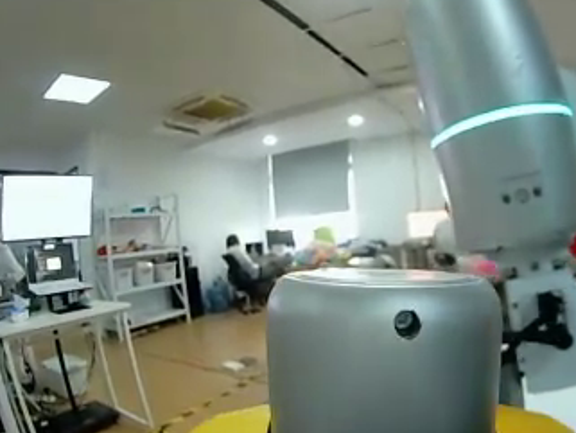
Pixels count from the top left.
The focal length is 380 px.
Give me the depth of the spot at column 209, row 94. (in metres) 4.0
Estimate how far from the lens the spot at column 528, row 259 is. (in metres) 0.2
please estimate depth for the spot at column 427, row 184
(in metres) 4.9
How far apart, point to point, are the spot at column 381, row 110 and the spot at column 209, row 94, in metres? 2.1
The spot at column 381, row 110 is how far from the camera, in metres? 4.6
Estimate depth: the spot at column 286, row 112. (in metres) 4.7
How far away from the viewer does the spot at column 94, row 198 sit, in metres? 4.5
